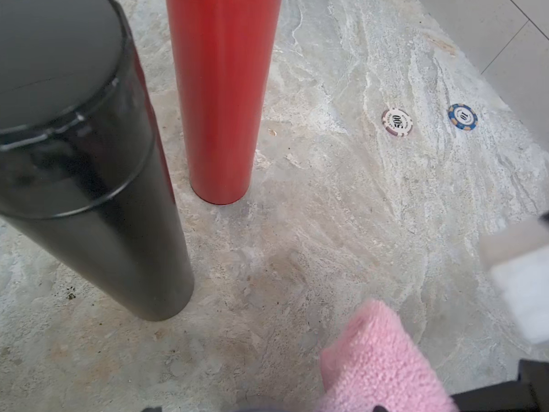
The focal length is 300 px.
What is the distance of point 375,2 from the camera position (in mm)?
509

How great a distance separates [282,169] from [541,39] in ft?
1.337

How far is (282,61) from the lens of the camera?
417 millimetres

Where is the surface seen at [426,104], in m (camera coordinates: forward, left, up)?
(0.430, -0.201, 0.122)

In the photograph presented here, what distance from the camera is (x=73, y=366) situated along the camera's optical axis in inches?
8.90

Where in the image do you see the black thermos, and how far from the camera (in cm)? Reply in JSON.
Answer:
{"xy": [105, 223], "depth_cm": 10.3}

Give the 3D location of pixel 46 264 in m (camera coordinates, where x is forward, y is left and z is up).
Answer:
(0.257, 0.202, -0.049)

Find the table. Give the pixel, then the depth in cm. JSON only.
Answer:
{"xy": [336, 223], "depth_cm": 32.6}

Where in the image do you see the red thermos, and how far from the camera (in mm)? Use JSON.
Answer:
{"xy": [222, 91], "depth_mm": 198}

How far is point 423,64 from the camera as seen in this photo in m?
0.465

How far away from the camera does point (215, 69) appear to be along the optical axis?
18.5 cm

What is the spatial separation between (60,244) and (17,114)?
5.1 cm

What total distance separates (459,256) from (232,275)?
24.8cm

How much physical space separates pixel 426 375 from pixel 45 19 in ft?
0.575

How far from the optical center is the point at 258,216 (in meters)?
0.313

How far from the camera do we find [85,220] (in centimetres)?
9.6

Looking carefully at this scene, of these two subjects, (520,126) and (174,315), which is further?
(520,126)

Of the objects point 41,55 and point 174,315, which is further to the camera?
point 174,315

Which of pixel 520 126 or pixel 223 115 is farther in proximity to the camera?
pixel 520 126

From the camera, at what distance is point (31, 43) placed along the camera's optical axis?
0.078m
